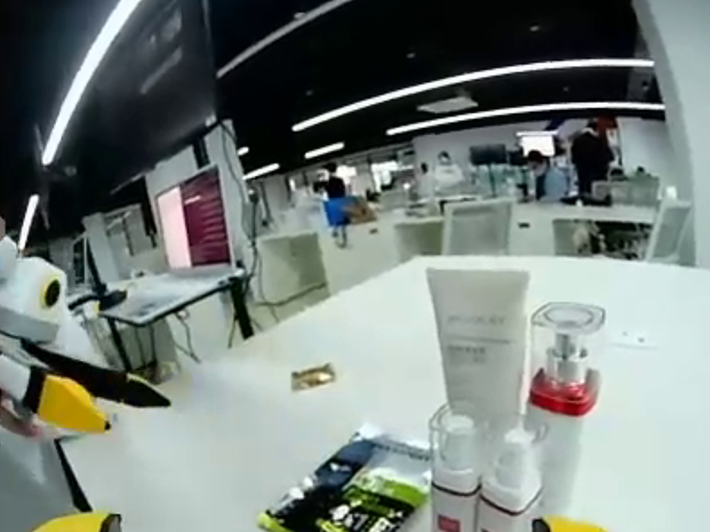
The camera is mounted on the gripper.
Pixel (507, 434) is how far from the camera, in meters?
about 0.159 meters
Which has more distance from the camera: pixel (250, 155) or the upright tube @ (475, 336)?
pixel (250, 155)
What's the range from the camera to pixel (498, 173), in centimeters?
about 496.5 centimeters
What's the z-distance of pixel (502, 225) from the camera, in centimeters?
about 199.3 centimeters
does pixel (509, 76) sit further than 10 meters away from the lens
no
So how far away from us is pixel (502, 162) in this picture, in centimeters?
about 514.7 centimeters
